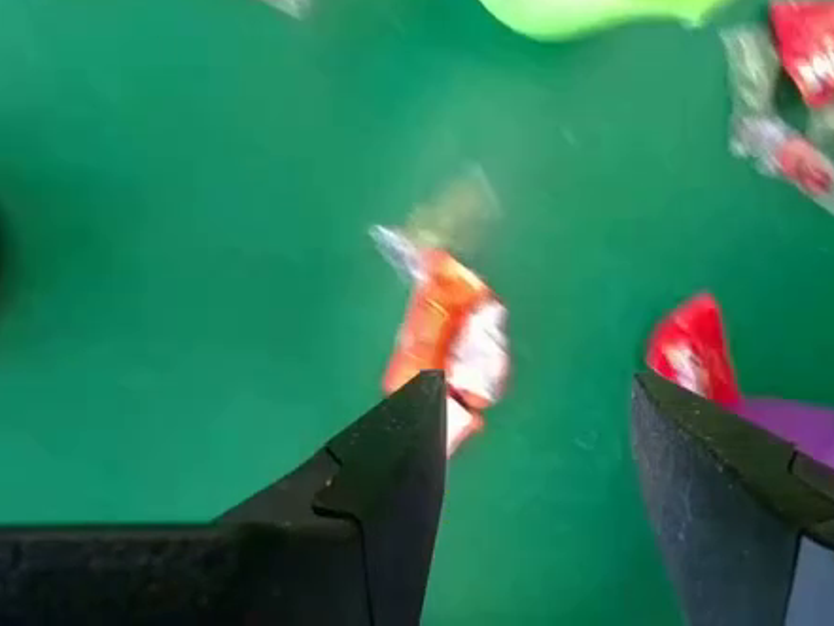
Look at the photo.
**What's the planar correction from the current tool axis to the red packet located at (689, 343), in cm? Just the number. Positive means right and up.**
[12.1, -11.2]

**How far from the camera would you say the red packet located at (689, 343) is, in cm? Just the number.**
39.8

